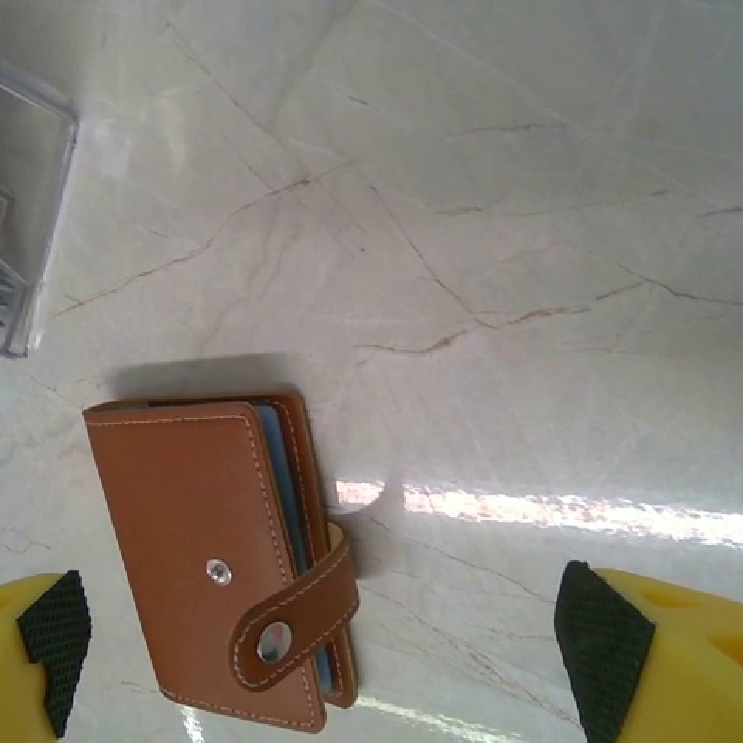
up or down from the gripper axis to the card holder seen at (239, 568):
down
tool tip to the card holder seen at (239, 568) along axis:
0.068 m
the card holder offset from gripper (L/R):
left: 0.024 m
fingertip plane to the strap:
0.049 m
